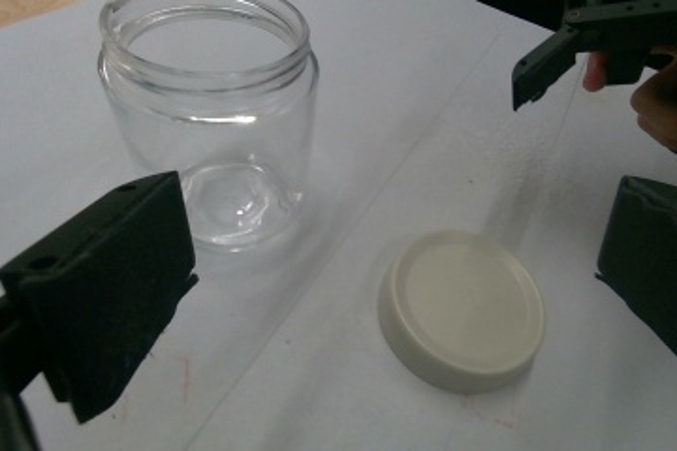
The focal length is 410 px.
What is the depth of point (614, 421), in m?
0.196
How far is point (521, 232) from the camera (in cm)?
26.3
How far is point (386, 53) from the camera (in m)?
0.370
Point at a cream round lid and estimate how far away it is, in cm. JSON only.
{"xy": [461, 309], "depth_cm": 19.8}
